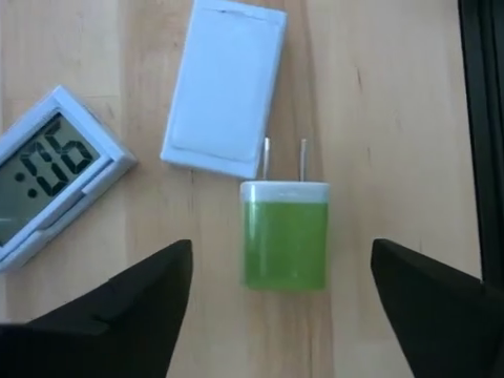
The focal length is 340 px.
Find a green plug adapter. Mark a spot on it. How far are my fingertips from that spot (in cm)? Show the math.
Where the fingertips would meet: pixel (285, 251), depth ~ 11.0 cm
Green plug adapter: pixel (282, 233), depth ~ 10.2 cm
Forward = object depth - fingertip depth = 10.2 - 11.0 = -0.8 cm
Right of the fingertips ~ -0.1 cm
Down from the fingertips ~ -0.7 cm
Straight-line distance = sqrt(forward**2 + right**2 + down**2) = sqrt((-0.8)**2 + (-0.1)**2 + (-0.7)**2) = 1.1 cm
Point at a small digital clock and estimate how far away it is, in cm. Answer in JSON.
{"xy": [25, 179], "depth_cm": 11.6}
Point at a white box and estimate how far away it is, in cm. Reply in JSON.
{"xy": [225, 84], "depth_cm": 11.6}
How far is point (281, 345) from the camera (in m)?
0.130
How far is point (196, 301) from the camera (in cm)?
12.9
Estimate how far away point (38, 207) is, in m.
0.116
